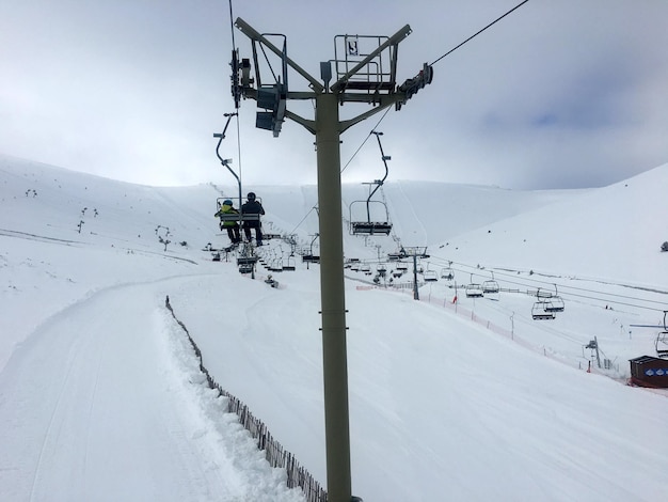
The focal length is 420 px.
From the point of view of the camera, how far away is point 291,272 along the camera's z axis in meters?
76.1

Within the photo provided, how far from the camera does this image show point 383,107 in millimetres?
5367

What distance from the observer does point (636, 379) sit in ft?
82.0

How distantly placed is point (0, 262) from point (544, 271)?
68136 mm

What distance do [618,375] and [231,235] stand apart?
1067 inches

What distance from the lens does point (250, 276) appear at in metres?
60.8

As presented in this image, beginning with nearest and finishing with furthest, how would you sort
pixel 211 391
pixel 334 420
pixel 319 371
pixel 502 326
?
1. pixel 334 420
2. pixel 211 391
3. pixel 319 371
4. pixel 502 326

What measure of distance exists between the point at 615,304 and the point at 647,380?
22.5m

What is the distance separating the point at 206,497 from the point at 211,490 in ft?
0.59

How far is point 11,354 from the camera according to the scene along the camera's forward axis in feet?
46.1

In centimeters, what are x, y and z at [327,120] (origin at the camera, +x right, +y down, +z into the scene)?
(-8, -158, 509)

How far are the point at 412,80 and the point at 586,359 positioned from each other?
3143cm

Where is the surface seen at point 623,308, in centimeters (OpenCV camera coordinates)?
(2964, 584, 4309)

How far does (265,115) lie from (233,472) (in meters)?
6.20

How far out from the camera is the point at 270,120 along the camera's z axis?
5.22 m

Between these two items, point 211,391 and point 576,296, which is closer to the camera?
point 211,391

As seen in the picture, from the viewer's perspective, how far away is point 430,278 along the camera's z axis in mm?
51406

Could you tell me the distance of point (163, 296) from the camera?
1330 inches

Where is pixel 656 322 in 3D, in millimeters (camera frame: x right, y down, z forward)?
(29317, 6445, 38250)

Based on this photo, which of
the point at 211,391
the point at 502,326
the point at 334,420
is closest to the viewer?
the point at 334,420

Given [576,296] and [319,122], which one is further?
[576,296]

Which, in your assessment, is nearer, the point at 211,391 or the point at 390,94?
the point at 390,94

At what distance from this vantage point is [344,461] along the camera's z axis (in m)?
5.00
